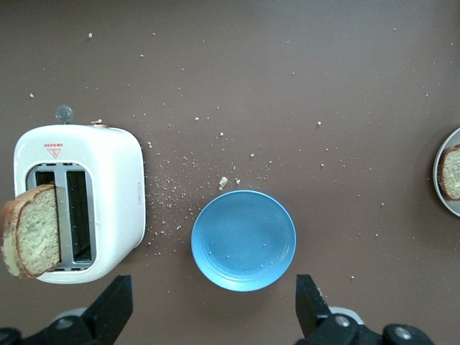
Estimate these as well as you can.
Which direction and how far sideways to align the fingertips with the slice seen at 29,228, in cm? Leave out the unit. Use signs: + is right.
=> -23.1
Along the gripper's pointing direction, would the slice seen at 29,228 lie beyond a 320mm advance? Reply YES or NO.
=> NO
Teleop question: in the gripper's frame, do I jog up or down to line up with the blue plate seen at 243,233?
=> down
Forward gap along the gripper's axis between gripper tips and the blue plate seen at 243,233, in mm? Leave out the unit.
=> 370
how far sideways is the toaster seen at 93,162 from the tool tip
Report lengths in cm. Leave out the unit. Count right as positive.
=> -17.3
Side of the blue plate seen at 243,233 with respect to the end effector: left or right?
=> right
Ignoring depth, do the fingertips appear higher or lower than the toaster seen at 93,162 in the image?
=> lower
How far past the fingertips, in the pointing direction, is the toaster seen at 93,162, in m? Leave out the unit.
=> 0.207
